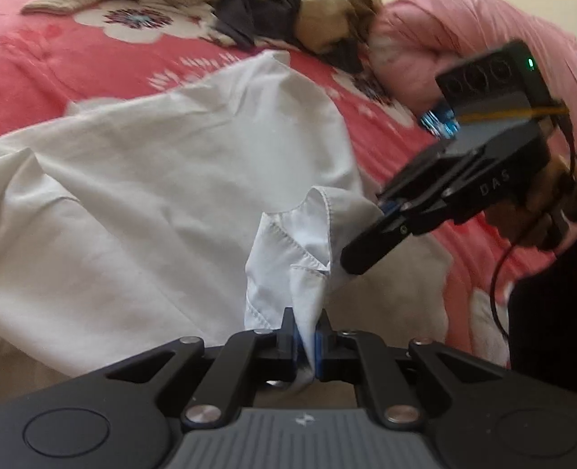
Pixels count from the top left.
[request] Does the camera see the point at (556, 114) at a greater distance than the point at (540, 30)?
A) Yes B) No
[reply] B)
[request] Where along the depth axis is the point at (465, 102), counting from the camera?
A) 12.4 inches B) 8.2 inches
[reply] B)
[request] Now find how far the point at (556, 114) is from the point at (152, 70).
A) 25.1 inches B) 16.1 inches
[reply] B)
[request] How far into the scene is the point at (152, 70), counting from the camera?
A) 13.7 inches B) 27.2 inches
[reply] A)
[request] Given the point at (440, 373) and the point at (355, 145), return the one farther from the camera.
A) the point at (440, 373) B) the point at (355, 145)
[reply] B)
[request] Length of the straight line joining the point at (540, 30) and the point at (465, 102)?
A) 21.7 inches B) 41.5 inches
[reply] A)
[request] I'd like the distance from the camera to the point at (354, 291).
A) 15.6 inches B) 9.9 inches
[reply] B)
